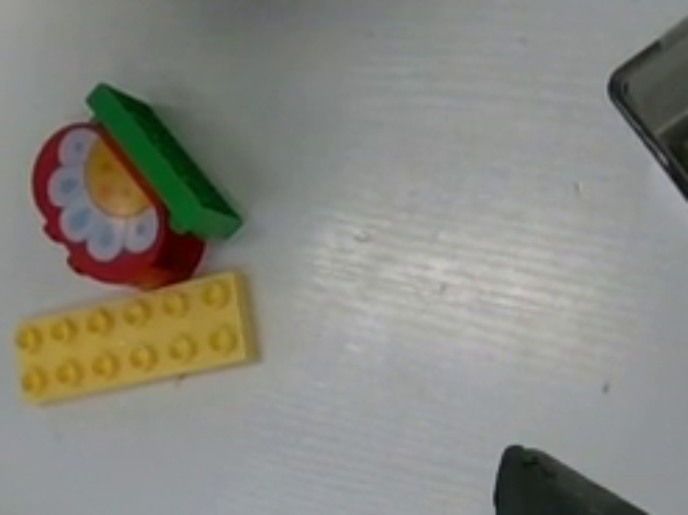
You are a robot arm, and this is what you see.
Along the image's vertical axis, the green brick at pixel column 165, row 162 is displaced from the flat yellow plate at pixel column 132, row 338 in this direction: up.
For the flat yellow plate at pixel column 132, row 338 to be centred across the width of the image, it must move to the right.
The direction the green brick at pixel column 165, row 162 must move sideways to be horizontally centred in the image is right.
